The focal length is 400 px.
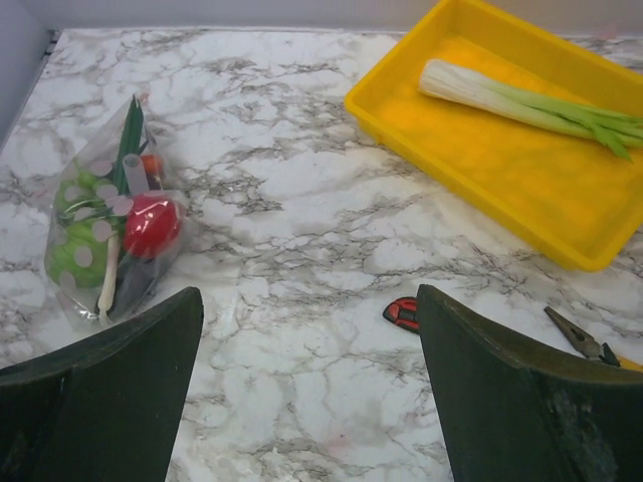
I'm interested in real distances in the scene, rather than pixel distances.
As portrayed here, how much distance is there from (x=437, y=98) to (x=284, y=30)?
0.299m

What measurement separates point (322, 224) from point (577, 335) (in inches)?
13.11

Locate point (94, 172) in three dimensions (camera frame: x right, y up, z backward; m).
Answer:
(-0.304, 0.094, -0.518)

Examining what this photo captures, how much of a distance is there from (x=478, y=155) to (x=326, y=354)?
336mm

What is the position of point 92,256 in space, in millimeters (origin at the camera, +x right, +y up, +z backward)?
(-277, -16, -469)

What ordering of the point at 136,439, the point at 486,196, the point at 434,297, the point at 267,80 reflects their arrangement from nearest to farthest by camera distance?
the point at 136,439 → the point at 434,297 → the point at 486,196 → the point at 267,80

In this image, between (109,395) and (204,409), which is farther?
(204,409)

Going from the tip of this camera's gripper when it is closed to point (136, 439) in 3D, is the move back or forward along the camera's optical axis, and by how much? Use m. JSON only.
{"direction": "back", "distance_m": 0.053}

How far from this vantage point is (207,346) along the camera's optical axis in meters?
0.516

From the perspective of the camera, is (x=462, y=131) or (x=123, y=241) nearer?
(x=123, y=241)

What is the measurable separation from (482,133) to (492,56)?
132 millimetres

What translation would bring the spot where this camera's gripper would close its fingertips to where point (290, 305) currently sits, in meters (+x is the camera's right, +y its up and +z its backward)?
(-0.037, -0.062, -0.366)

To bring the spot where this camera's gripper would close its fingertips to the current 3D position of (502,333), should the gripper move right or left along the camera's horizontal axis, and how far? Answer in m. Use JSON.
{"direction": "right", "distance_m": 0.049}

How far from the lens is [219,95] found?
0.654 metres

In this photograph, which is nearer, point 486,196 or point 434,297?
point 434,297

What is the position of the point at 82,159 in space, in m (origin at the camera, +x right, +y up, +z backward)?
(-0.362, 0.126, -0.586)

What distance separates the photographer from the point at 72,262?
46.9 cm

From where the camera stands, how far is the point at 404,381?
0.462 metres

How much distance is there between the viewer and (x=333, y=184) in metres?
0.563

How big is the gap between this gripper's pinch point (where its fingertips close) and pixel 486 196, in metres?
0.369

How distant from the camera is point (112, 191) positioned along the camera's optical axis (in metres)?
0.506

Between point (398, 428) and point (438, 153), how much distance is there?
0.359 metres

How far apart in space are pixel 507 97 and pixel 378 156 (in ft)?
0.613

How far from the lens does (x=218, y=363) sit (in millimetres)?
507

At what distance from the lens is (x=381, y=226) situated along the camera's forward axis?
1.739ft

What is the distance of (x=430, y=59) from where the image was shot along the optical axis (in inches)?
21.79

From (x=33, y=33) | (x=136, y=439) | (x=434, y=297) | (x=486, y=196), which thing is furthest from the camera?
(x=33, y=33)
